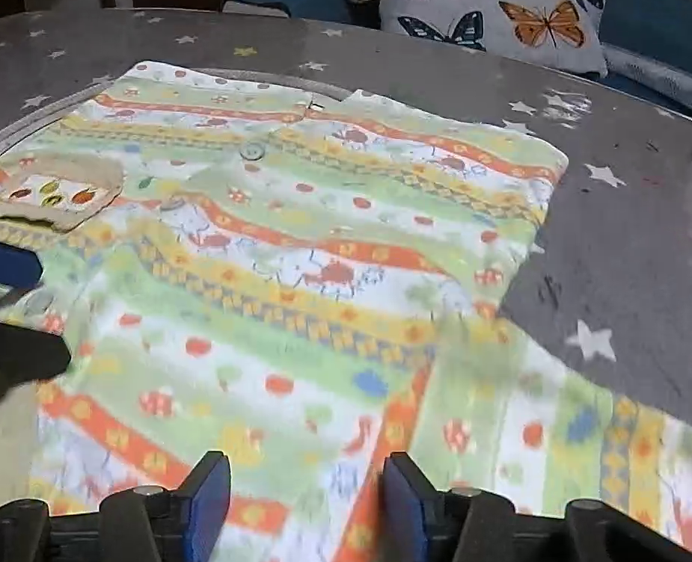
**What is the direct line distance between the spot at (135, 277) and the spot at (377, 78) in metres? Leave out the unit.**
0.292

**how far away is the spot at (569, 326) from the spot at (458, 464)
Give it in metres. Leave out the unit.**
0.095

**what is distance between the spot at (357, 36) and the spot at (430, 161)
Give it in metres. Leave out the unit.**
0.277

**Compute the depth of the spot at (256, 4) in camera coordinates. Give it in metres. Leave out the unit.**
1.216

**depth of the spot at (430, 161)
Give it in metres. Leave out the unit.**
0.319

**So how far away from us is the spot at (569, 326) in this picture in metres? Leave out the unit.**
0.228

